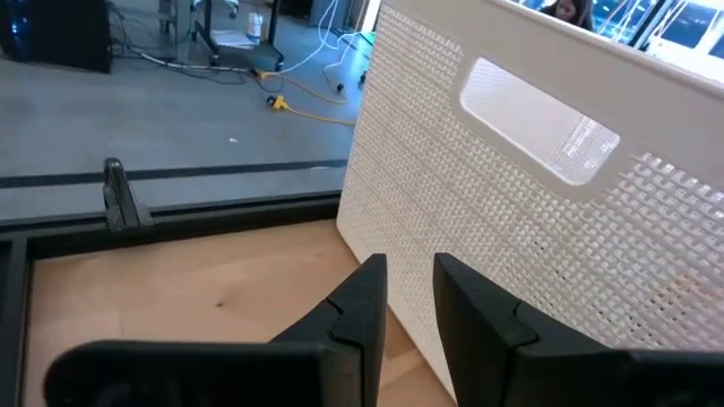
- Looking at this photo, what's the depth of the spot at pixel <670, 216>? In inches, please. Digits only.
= 4.8
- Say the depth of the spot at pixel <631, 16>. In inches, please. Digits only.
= 109.4
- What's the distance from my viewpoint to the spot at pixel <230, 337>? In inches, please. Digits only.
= 8.9
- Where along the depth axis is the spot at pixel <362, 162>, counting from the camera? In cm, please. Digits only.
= 27.8
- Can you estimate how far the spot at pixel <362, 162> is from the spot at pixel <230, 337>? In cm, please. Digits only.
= 15.0
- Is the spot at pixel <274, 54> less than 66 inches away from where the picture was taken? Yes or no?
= no
